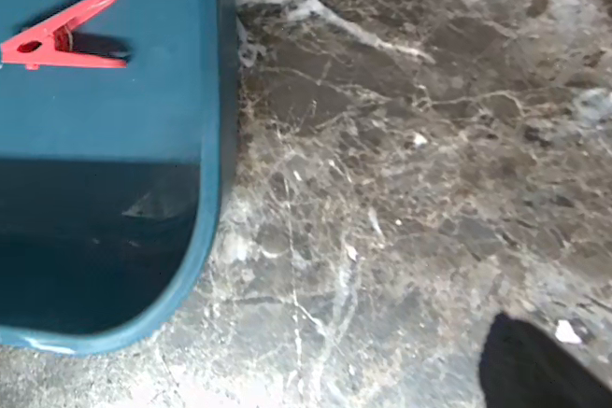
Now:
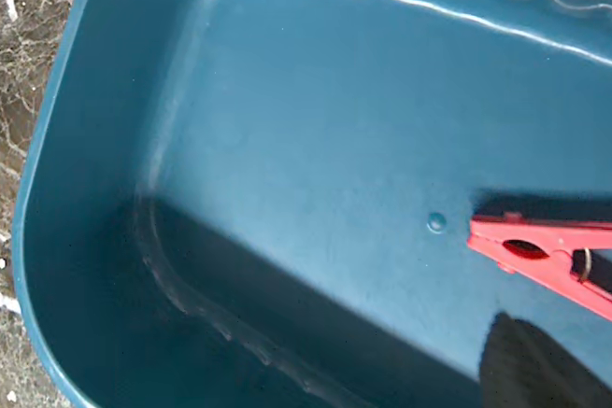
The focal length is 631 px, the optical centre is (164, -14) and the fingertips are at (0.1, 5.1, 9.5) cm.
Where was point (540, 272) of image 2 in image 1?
[41, 56]
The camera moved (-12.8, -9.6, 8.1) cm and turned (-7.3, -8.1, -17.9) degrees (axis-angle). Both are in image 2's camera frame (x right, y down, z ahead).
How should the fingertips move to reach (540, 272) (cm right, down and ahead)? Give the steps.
Match in image 1: (41, 56)
Lens distortion: small
Corrected for the turn = (41, 56) rotated by (7.3, 8.1, 17.9) degrees = (128, -51)
Disparity in x = 128 − 540 = -412 px
Pixels from centre = 128 − 164 = -36 px
Depth = (focal length × move right − pixels from centre × move ahead) ÷ disparity = (631 × (-12.8) − (-36) × 8.1) ÷ (-412) = (-8076.8 − (-291.6)) ÷ (-412) = -7785.2 ÷ (-412) = 18.9 cm
Right of the camera ≈ 11.3 cm
Down from the camera ≈ 8.0 cm
From the fingertips = (right, down, depth) − fingertips = (11.3, 8.0, 18.9) − (0.1, 5.1, 9.5) = (11.2, 2.9, 9.4) cm
Is that point where the fingertips would close? no
